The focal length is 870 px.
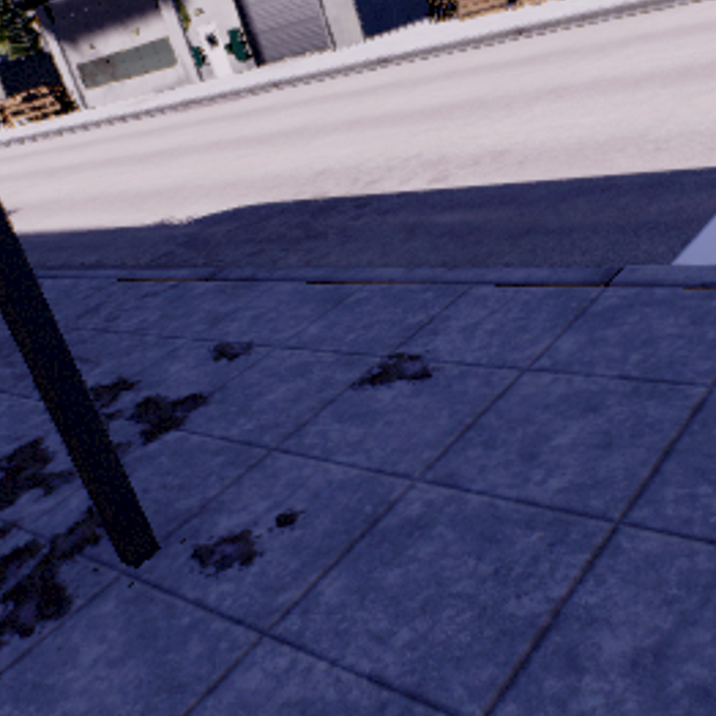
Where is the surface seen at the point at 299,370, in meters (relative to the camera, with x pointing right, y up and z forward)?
(-0.46, -0.07, 6.98)

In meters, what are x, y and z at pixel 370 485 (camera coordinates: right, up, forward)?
(0.08, -0.72, 5.20)

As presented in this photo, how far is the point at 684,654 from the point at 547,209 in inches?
264

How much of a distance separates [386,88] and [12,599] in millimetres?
18664

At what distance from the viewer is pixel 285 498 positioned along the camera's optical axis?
5355 mm

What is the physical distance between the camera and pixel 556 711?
3.43 metres

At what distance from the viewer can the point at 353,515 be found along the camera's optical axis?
4.98 meters

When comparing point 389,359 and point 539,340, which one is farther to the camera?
point 389,359

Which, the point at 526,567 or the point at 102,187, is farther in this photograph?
the point at 102,187

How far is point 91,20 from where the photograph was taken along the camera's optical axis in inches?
1778

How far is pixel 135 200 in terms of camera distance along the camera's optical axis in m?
17.9

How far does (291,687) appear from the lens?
3975 millimetres

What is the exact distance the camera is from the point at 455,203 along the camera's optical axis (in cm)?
1076

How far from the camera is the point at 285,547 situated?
491cm

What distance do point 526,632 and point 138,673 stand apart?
1882mm

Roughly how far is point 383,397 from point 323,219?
6.28 m

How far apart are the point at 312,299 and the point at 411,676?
16.4ft

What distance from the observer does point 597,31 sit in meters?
19.9

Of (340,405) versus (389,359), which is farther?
(389,359)

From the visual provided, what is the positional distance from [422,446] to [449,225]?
16.8 feet

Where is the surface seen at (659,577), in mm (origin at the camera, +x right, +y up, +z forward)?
(1302, -925, 3848)

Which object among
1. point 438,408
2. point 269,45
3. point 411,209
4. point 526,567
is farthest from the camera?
point 269,45

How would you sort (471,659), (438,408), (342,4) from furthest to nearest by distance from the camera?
1. (342,4)
2. (438,408)
3. (471,659)
